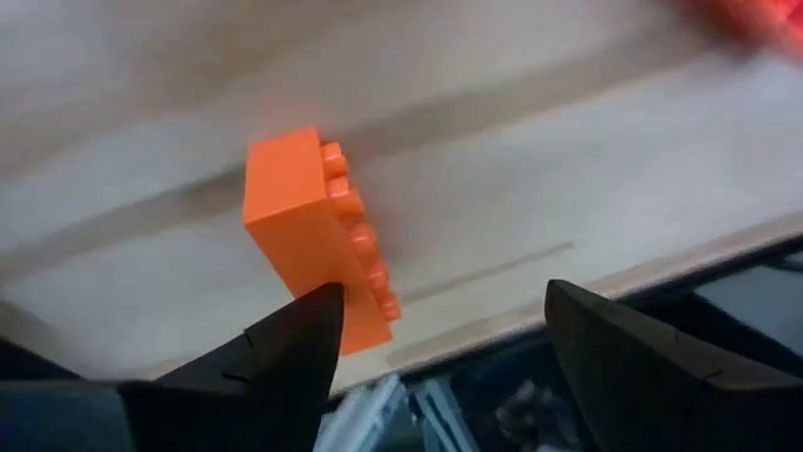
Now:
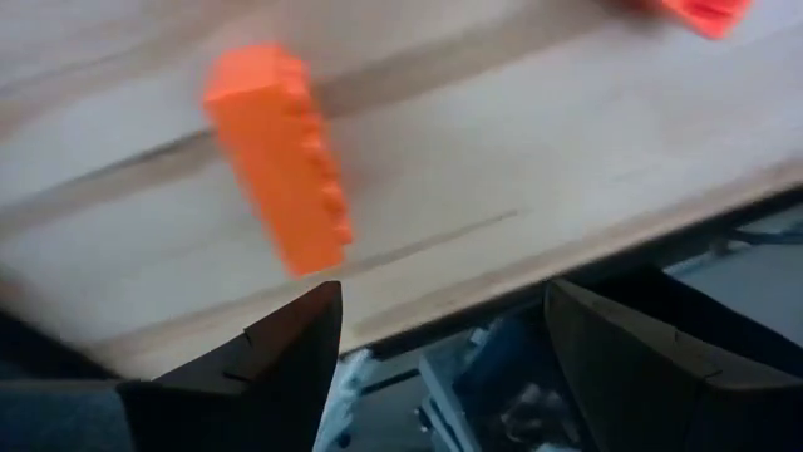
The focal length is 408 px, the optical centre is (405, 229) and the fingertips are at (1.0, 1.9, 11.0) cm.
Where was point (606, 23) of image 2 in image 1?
[705, 54]
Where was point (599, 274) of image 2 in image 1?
[639, 301]
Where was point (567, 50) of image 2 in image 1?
[651, 84]
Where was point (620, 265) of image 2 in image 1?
[664, 294]
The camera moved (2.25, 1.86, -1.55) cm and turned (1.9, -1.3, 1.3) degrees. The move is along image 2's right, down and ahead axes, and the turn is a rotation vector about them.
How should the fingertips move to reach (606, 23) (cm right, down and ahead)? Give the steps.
Same point in image 1: (705, 54)
Lens distortion: small
With the camera's turn undone = (705, 54) rotated by (-1.9, 1.3, -1.3) degrees = (711, 60)
Shift in x = 711 - 606 = 105 px
Pixels from centre = 711 - 405 = 306 px
Depth = (focal length * move right - pixels from centre * move ahead) / shift = (408 * 2.25 - 306 * (-1.55)) / 105 = (918 - (-474.3)) / 105 = 1392.3 / 105 = 13.3 cm
Right of the camera ≈ 6.7 cm
Down from the camera ≈ -6.9 cm
From the fingertips = (right, down, depth) - fingertips = (6.7, -6.9, 13.3) - (1.0, 1.9, 11.0) = (5.7, -8.8, 2.3) cm
Would the fingertips close on that exact spot? no
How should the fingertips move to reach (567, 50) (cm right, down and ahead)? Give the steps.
Same point in image 1: (651, 84)
Lens distortion: small
With the camera's turn undone = (651, 84) rotated by (-1.9, 1.3, -1.3) degrees = (658, 92)
Shift in x = 658 - 567 = 91 px
Pixels from centre = 658 - 405 = 253 px
Depth = (focal length * move right - pixels from centre * move ahead) / shift = (408 * 2.25 - 253 * (-1.55)) / 91 = (918 - (-392.15)) / 91 = 1310.15 / 91 = 14.4 cm
Right of the camera = (x - centre x) * depth / focal length = (567 - 405) * 14.4 / 408 = 5.7 cm
Down from the camera = (y - centre y) * depth / focal length = (50 - 229) * 14.4 / 408 = -6.3 cm
From the fingertips = (right, down, depth) - fingertips = (5.7, -6.3, 14.4) - (1.0, 1.9, 11.0) = (4.7, -8.2, 3.4) cm
Would the fingertips close on that exact spot? no
